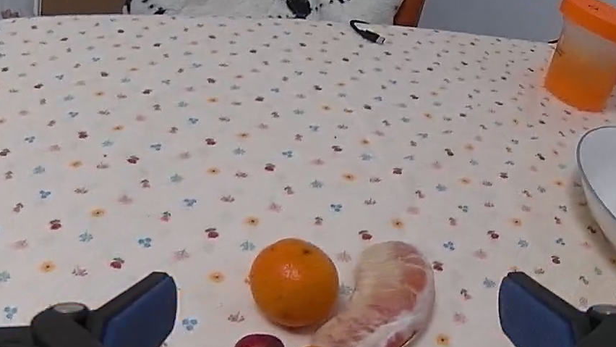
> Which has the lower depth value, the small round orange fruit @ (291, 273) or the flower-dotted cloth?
small round orange fruit
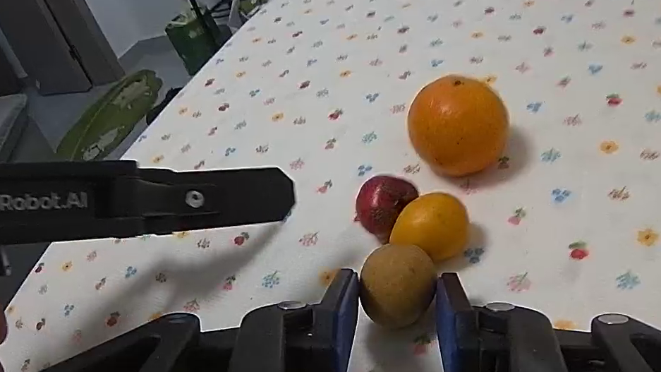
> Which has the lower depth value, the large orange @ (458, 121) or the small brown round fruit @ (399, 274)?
small brown round fruit
